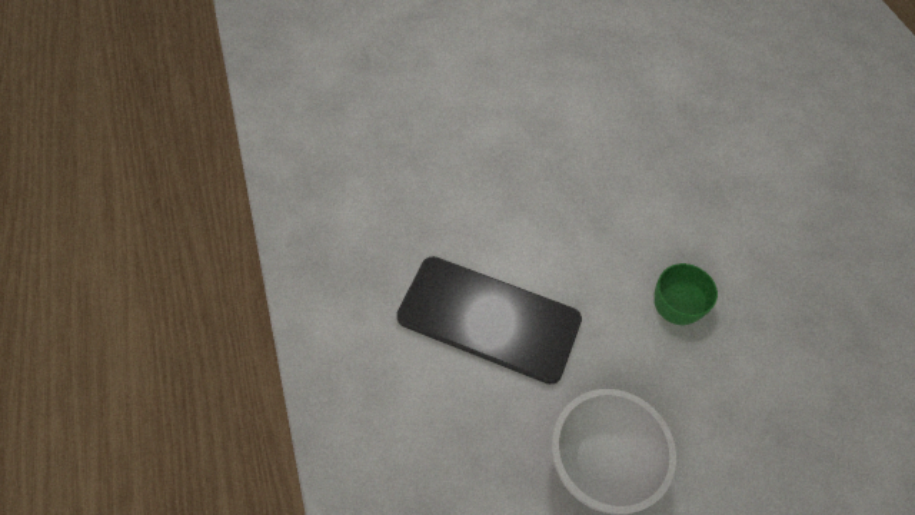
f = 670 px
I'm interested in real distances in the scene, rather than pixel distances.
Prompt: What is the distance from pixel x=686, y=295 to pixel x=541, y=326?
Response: ~0.130 m

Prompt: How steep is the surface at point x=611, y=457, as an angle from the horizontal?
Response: ~0 deg

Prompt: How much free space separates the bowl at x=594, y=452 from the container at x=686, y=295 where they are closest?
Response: ~0.087 m

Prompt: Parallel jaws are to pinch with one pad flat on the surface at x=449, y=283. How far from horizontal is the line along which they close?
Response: ~90 deg

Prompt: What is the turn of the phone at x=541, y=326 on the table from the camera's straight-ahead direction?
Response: ~68 deg

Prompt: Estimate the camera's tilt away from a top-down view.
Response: ~30 deg

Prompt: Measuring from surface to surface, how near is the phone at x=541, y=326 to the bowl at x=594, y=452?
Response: ~0.032 m

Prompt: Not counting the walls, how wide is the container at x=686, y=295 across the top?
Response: ~0.046 m

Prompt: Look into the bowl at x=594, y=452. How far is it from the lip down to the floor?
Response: ~0.033 m

